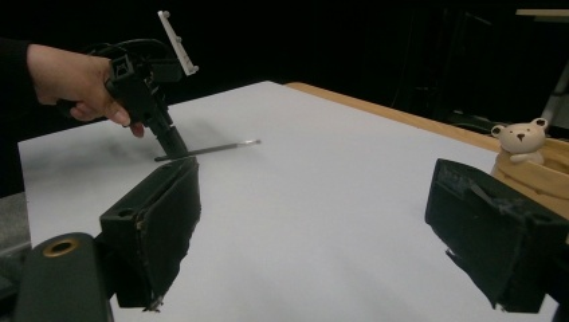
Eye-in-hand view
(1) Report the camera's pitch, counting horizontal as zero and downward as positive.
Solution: 31°.
